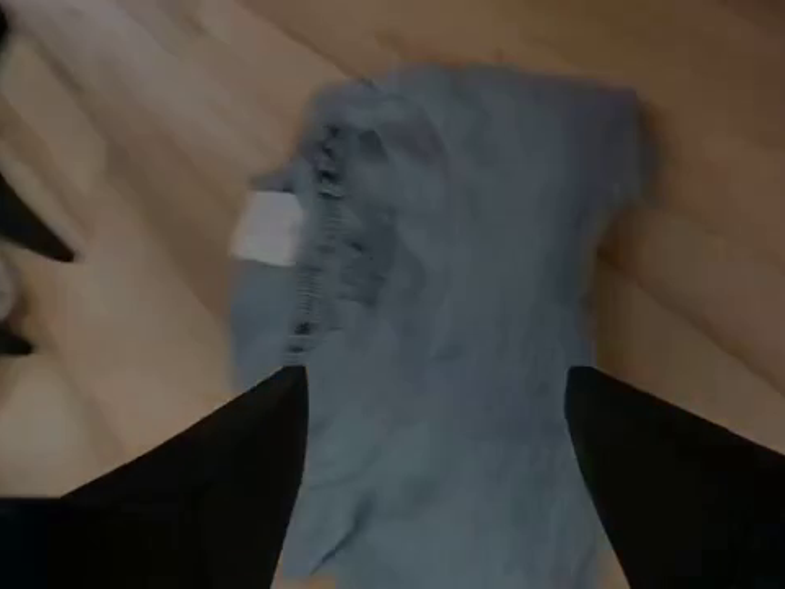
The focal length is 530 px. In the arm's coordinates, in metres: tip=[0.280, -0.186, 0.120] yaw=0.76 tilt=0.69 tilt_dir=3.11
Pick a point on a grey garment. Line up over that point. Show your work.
Grey garment: pixel (462, 174)
Where the gripper would land: (574, 372)
Error right in the picture ≈ -0.034 m
Error up in the picture ≈ 0.082 m
Picture right, in the arm's axes = (cos(yaw), sin(yaw)) = (cos(0.76), sin(0.76)) = (0.725, 0.689)
Picture up, in the arm's axes = (-sin(yaw), cos(yaw)) = (-0.689, 0.725)
Move = error right × picture right + error up × picture up = -0.034 × (0.725, 0.689) + 0.082 × (-0.689, 0.725) = (-0.081, 0.036) m
Goal = tip + move = (0.280, -0.186) + (-0.081, 0.036) = (0.199, -0.150) m
Distance to move = √((-0.081)² + 0.036²) = 0.089 m
Lined up to begin with (within 0.02 m)? 0.089 ≥ 0.02, so no
